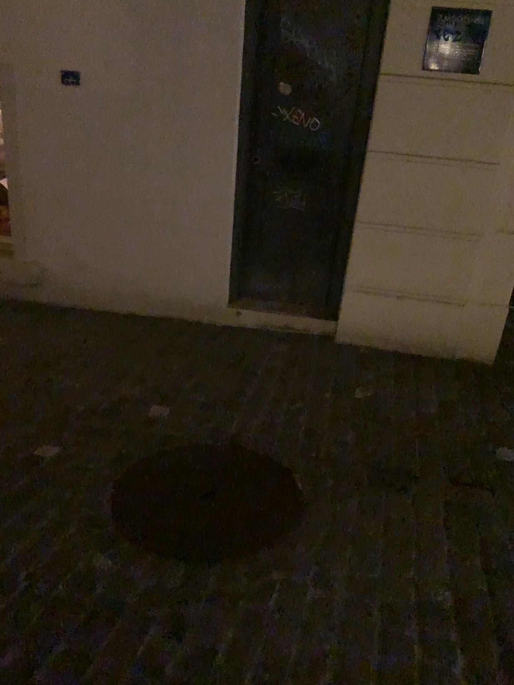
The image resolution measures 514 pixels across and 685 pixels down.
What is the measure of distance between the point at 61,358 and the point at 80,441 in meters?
0.83

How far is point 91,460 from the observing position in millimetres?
2281

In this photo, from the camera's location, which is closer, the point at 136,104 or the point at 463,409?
the point at 463,409

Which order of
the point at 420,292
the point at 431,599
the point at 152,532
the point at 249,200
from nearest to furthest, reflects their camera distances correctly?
the point at 431,599
the point at 152,532
the point at 420,292
the point at 249,200

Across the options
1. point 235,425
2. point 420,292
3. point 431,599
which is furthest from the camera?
point 420,292

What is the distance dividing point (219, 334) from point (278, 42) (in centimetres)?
168

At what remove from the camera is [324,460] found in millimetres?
2391

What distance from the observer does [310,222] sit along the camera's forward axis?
3555 mm

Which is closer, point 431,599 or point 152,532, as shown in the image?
point 431,599

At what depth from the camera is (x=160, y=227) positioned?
348 centimetres

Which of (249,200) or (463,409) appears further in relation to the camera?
(249,200)

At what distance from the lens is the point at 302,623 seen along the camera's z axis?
1.59 metres

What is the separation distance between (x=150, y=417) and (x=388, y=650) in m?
1.45

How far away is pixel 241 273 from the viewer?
3.68 m

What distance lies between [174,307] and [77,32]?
165cm

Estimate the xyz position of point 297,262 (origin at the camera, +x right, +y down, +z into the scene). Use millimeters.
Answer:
(264, -467, 3660)

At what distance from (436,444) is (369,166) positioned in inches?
59.3

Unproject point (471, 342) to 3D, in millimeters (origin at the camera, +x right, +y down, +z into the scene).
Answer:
(1267, 44, 3361)

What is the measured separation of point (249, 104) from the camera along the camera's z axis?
332 centimetres

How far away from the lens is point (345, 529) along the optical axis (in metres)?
1.99

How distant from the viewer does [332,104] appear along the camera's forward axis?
326 cm

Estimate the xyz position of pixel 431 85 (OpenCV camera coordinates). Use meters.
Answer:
(0.88, -1.26, 2.87)

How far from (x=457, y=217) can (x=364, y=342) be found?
889 millimetres
